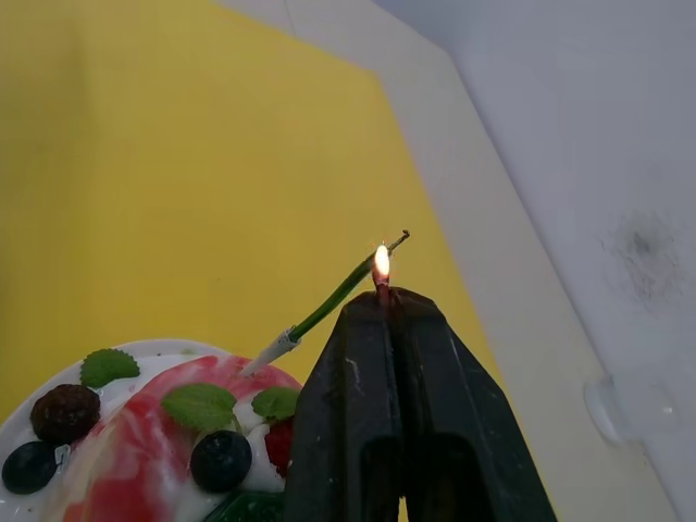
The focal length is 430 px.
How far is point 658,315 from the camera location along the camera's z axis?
19.57 inches

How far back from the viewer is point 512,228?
0.548m

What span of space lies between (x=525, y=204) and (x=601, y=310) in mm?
177

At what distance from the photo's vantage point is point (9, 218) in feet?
0.580

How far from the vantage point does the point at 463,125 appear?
1.985 ft

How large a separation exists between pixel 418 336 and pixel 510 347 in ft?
1.235

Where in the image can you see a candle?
[338,297]

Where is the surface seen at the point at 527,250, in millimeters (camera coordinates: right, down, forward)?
(230, -8, 548)

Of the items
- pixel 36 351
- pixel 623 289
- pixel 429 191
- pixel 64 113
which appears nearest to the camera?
pixel 36 351

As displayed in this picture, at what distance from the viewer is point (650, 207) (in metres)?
0.508

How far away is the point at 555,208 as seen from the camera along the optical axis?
0.589 m

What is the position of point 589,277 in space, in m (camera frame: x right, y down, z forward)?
(0.314, 0.027, 0.552)

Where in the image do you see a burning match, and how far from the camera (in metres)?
(381,271), 0.107 metres

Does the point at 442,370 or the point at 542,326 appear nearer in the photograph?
the point at 442,370

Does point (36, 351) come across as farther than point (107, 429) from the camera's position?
Yes

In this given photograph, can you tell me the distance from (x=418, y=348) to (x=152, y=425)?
0.074 meters

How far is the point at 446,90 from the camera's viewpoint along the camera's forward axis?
62.9 centimetres

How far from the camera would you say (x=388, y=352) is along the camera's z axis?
0.235 feet
